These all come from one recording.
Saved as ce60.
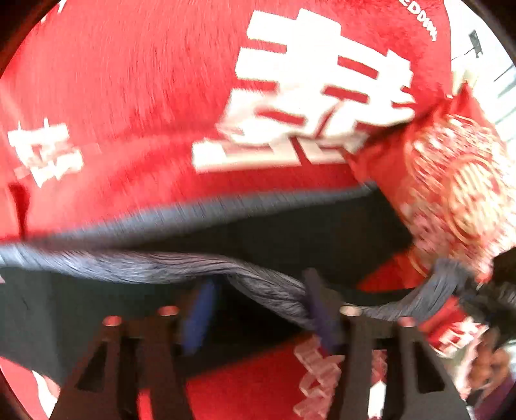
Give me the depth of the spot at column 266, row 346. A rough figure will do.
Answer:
20cm
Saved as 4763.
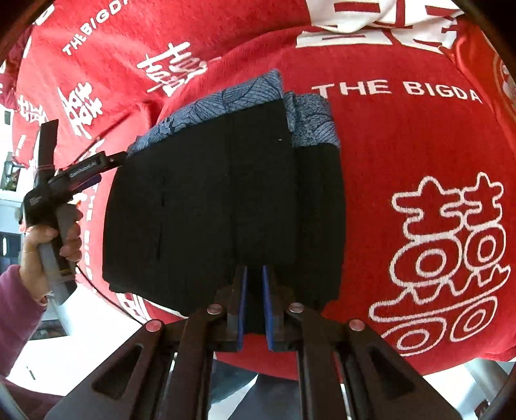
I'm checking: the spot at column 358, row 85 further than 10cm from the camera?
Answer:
yes
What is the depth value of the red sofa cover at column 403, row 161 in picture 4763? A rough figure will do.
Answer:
14cm
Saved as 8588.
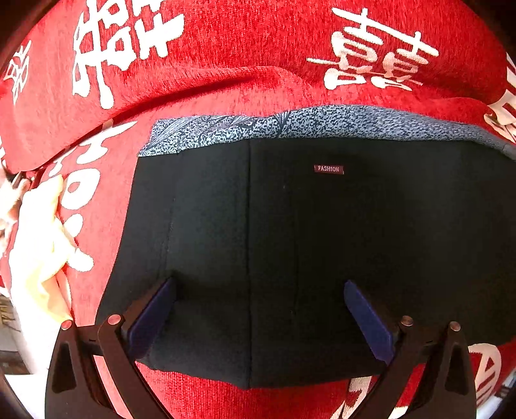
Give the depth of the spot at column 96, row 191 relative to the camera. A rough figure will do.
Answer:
17cm
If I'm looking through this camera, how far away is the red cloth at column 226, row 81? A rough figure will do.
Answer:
19cm
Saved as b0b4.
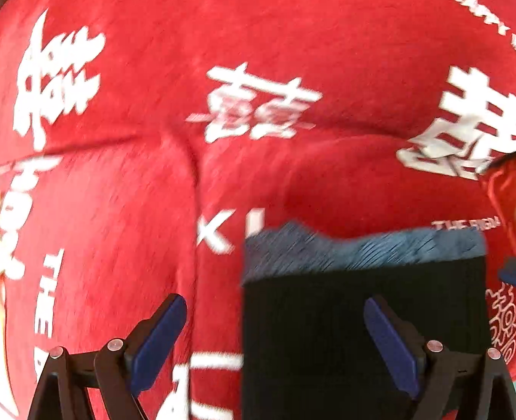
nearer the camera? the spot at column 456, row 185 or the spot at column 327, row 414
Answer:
the spot at column 327, row 414
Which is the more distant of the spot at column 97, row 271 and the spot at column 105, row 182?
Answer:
the spot at column 105, row 182
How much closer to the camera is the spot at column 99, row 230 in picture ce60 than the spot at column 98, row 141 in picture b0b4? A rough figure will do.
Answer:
11cm
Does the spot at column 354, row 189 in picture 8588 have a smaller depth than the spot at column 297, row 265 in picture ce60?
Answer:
yes
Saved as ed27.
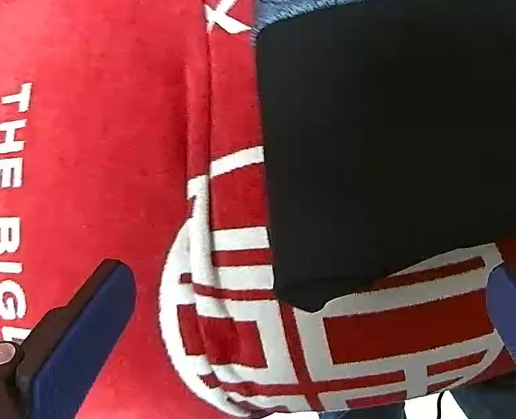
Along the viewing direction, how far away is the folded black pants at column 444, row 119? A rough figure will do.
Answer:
23cm
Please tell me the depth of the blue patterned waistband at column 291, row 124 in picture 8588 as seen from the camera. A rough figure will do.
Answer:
12cm
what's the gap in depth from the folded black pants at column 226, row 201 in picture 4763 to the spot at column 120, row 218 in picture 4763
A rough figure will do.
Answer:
6cm
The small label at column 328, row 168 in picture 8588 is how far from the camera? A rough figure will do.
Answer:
12cm
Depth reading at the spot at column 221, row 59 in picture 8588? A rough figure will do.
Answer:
17cm
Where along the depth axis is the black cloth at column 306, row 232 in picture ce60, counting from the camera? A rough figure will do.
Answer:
26cm
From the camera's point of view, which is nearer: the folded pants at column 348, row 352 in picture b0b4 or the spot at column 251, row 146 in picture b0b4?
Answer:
the folded pants at column 348, row 352 in picture b0b4
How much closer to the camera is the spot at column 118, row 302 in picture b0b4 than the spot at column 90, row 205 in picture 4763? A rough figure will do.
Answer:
18cm
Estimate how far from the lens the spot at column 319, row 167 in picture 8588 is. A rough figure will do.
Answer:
12cm
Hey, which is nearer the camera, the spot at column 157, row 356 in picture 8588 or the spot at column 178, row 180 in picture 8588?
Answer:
the spot at column 157, row 356 in picture 8588
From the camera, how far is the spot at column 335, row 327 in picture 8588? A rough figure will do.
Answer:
9cm
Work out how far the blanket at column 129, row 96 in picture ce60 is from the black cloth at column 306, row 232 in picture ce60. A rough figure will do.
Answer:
27cm
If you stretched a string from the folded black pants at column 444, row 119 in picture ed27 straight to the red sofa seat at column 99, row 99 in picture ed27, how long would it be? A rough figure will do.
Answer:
28cm
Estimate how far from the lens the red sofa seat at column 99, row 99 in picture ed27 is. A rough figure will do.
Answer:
34cm
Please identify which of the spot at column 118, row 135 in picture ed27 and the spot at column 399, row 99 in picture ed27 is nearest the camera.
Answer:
the spot at column 399, row 99 in picture ed27
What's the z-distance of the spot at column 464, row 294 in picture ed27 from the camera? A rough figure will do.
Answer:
28cm
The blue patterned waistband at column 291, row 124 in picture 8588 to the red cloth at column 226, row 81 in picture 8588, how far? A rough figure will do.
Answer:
14cm
